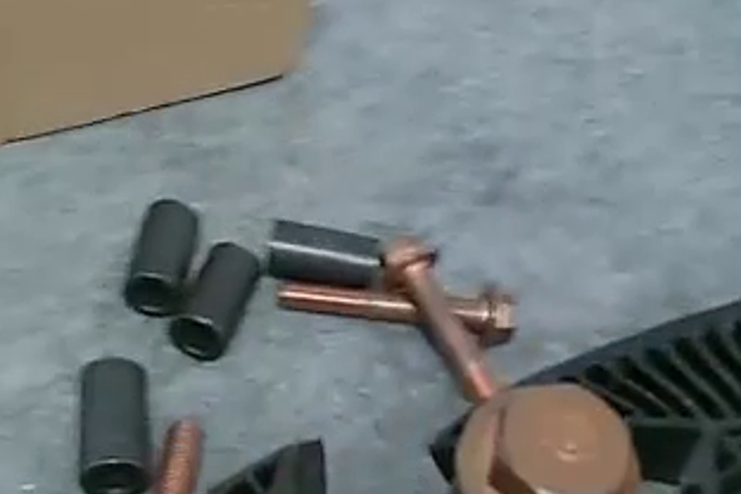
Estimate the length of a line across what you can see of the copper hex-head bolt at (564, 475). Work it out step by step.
Real size ≈ 2.0 cm
Opposite edges: (457, 475), (640, 475)
Apparent size = 640 − 457 = 183 px
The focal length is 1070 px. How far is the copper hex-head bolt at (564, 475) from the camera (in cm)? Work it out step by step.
Distance = focal length × real size ÷ apparent size = 1070 × 2.0 ÷ 183 = 11.7 cm
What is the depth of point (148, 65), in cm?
36.3
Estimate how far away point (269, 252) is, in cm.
33.2
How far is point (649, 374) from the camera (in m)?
0.145
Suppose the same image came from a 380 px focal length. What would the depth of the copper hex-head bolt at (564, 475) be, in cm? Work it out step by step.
Distance = focal length × real size ÷ apparent size = 380 × 2.0 ÷ 183 = 4.2 cm
